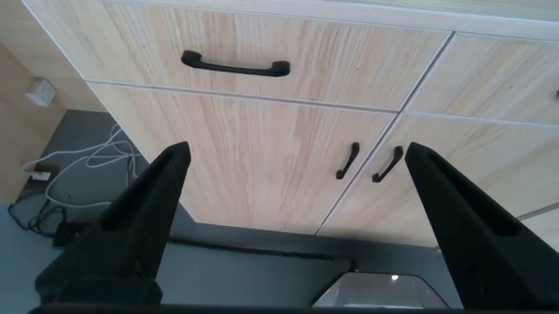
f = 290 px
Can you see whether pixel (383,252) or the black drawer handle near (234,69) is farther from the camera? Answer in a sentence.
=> Pixel (383,252) sits farther back.
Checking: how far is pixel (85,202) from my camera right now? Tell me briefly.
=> Looks like 1.051 m.
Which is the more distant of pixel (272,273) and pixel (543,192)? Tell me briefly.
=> Looks like pixel (272,273).
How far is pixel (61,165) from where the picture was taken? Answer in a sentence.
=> The camera is 1.104 m from pixel (61,165).
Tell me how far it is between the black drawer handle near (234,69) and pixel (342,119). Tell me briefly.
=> Best guess: 0.175 m.
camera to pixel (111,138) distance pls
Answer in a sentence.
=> I'd estimate 1.163 m.
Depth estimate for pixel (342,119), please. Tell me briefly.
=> Estimated at 0.428 m.
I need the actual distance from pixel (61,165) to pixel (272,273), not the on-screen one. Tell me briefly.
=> Close to 0.890 m.
